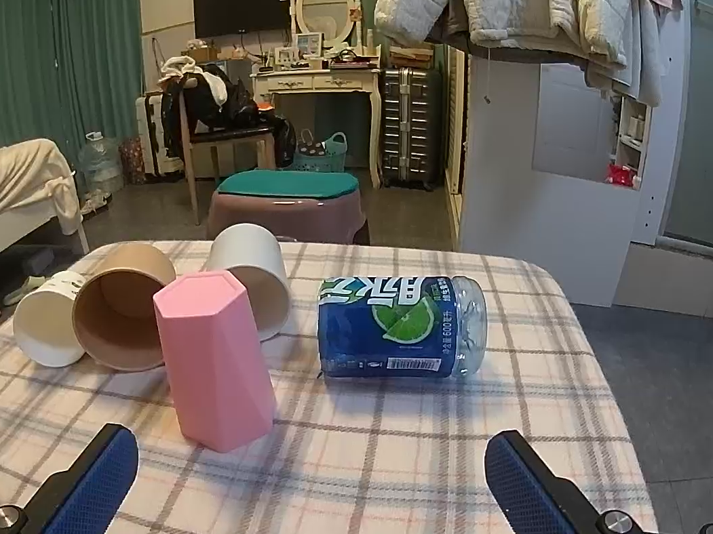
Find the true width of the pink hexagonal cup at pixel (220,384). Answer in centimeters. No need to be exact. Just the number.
5

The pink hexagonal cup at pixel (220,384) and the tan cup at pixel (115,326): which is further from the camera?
tan cup

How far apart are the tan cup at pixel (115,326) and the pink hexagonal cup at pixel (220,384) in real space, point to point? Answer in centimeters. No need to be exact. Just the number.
17

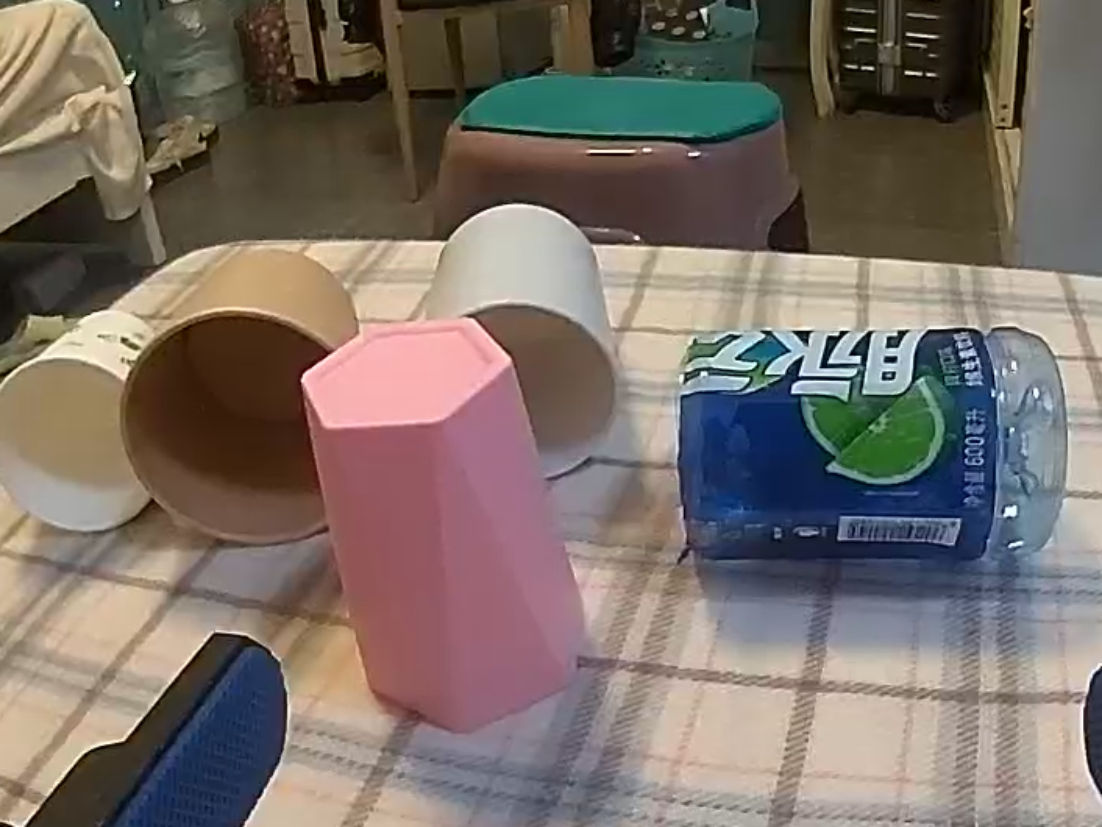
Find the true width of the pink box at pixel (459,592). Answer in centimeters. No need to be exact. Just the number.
6

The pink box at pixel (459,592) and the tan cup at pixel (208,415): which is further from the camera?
tan cup

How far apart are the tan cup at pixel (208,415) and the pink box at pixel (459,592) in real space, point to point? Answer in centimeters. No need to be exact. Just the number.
17

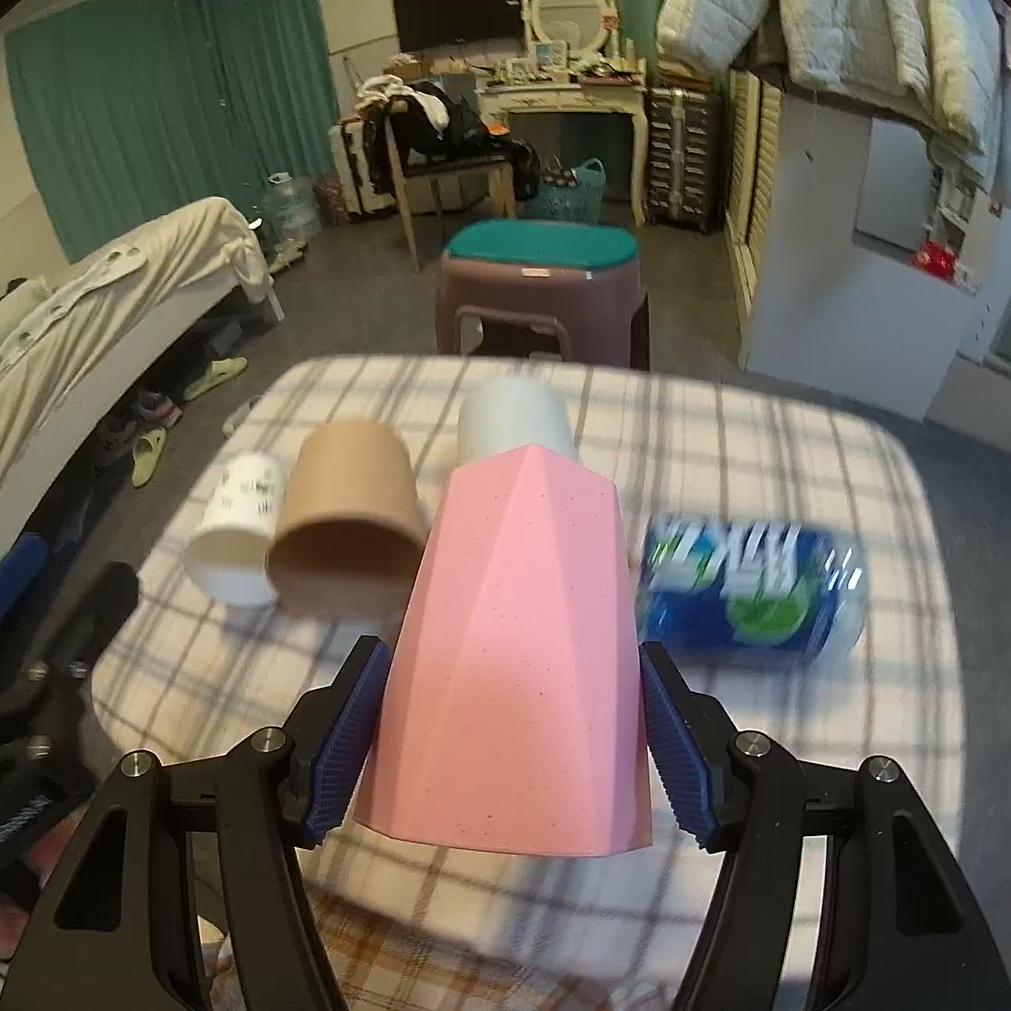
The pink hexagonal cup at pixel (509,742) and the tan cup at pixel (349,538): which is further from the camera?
tan cup

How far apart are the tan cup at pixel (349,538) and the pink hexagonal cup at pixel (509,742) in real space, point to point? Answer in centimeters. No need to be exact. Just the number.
23

